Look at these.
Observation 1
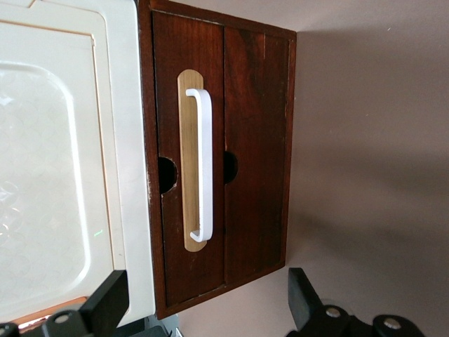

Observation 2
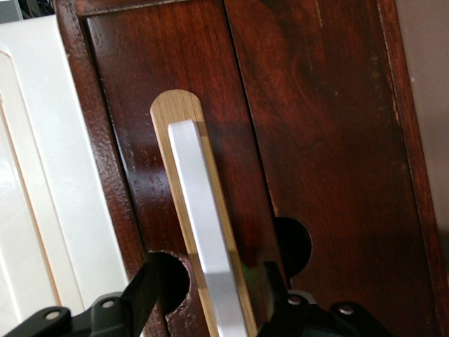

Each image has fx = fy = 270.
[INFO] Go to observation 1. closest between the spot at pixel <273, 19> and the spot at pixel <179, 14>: The spot at pixel <179, 14>.
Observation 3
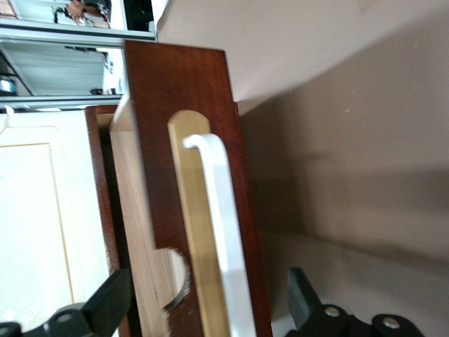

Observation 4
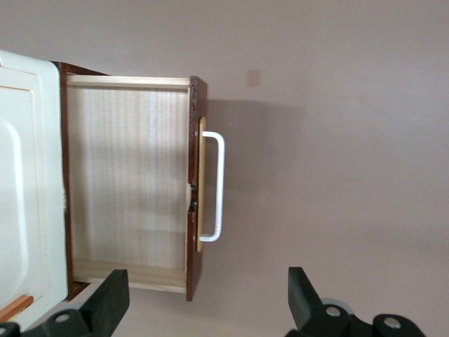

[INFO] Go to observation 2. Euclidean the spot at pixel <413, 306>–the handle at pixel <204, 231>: 6 inches.
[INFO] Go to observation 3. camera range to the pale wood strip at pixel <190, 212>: 7 inches.
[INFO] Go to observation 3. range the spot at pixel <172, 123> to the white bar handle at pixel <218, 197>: 2 inches.
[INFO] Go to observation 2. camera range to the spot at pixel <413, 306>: 7 inches.
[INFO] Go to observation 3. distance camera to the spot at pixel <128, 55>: 7 inches.
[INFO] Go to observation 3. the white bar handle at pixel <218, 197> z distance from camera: 6 inches.
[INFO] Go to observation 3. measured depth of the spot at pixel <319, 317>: 4 inches.
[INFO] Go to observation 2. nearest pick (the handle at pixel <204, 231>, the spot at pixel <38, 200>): The handle at pixel <204, 231>.
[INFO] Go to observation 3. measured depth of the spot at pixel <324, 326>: 4 inches.
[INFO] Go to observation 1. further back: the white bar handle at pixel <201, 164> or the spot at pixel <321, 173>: The spot at pixel <321, 173>.
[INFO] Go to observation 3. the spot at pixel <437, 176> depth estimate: 7 inches.
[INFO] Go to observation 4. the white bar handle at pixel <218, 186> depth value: 17 inches.
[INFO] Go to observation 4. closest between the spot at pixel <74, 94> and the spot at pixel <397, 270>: The spot at pixel <74, 94>.
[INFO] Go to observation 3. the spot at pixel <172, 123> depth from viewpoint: 7 inches.
